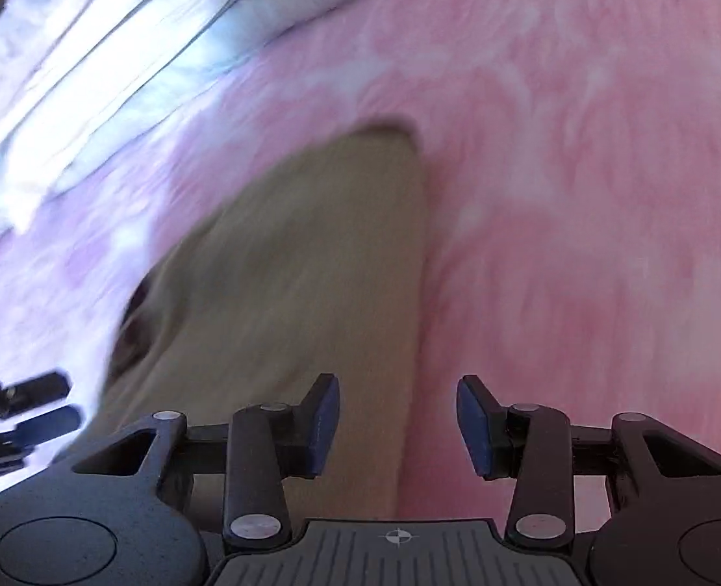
Check the photo: how much farther is the spot at pixel <175, 171> than the blanket at <659, 146>? Roughly is fine. 27 cm.
Check the photo: how much farther is the spot at pixel <436, 173> than the spot at pixel <527, 188>? Roughly is fine. 4 cm.
Check the photo: how much farther is the spot at pixel <298, 51> than the spot at pixel <215, 449>? Roughly is fine. 36 cm.
